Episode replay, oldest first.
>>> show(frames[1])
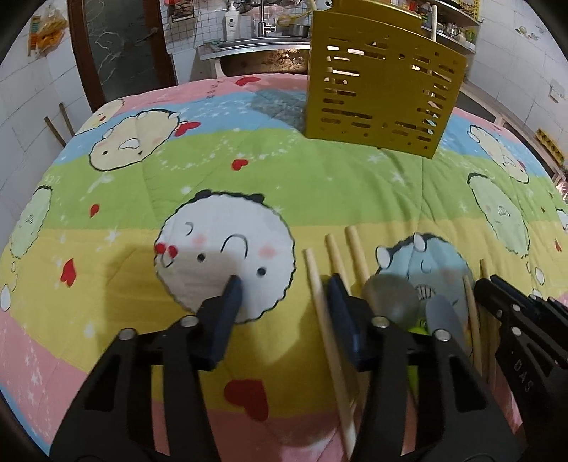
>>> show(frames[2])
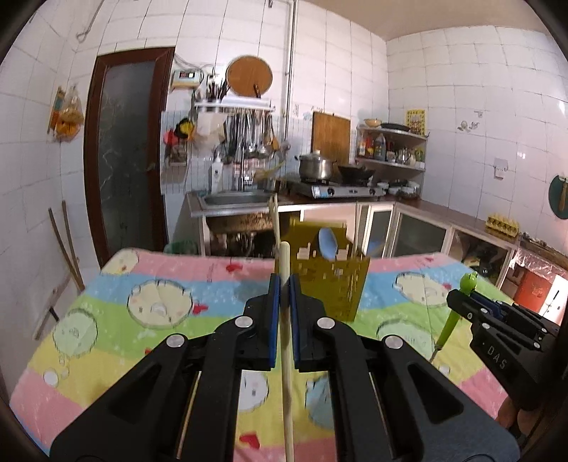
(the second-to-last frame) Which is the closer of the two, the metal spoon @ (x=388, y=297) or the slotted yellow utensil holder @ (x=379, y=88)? The metal spoon
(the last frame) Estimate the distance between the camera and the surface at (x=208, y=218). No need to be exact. 116 cm
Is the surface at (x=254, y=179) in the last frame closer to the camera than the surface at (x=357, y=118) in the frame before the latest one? No
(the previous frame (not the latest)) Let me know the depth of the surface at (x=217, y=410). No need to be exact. 8 cm
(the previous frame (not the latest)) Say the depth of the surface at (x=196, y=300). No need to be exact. 11 cm
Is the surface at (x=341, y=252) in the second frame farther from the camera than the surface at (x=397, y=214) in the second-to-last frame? Yes
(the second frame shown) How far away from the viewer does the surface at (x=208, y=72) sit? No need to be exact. 122 cm
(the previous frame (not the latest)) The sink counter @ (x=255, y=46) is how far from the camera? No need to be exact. 66 cm
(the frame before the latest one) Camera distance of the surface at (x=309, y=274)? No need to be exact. 12 cm
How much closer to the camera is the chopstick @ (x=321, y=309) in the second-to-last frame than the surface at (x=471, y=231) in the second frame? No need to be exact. 96 cm
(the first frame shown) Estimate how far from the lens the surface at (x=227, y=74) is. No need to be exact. 79 cm
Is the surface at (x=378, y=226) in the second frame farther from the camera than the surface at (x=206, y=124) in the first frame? Yes
